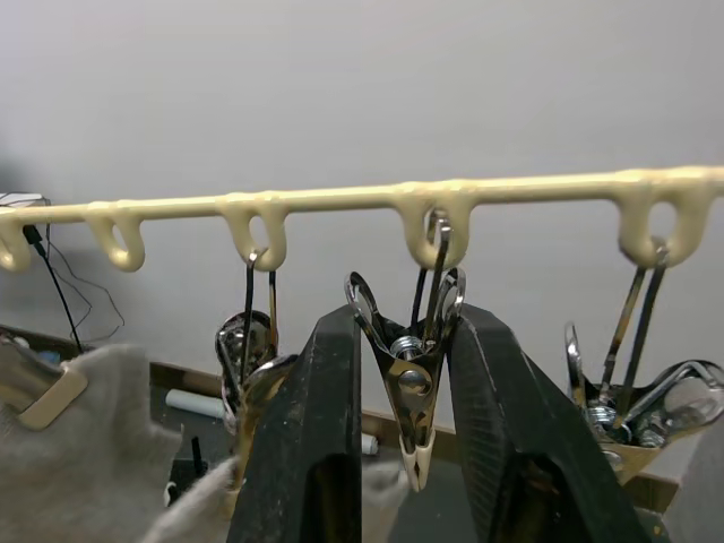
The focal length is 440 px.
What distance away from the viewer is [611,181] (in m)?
0.08

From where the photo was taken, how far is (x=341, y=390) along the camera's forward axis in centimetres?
6.9

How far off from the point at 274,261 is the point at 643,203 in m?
0.07

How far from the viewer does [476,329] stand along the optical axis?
85mm

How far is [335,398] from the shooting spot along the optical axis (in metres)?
0.07

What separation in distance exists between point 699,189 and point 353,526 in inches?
3.22

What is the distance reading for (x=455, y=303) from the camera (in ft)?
0.31

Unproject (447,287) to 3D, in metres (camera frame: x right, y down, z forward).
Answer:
(0.019, 0.004, 0.097)

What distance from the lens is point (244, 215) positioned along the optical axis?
0.09 m

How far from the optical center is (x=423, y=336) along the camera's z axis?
0.10 meters

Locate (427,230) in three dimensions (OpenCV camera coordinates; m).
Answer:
(0.013, -0.008, 0.088)

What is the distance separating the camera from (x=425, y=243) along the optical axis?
85 mm

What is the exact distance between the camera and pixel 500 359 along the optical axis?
0.08m

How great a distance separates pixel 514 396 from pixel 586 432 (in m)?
0.01

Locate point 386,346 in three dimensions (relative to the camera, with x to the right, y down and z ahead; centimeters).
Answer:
(0.6, 1.8, 10.0)
